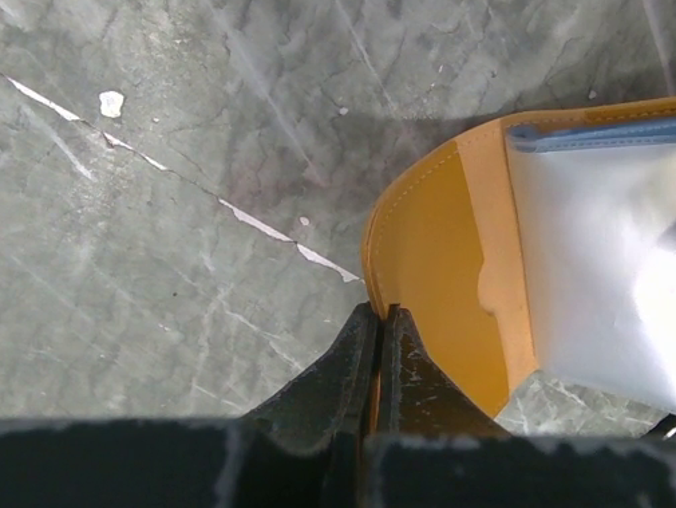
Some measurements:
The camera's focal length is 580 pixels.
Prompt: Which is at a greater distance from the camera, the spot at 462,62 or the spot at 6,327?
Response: the spot at 6,327

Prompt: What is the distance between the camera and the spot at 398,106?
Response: 16.4 cm

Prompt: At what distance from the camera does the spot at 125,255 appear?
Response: 18.2 cm

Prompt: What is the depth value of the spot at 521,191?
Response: 16.9 cm

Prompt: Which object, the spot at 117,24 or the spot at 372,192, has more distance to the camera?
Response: the spot at 372,192

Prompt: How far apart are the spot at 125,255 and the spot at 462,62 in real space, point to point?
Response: 11.4 cm

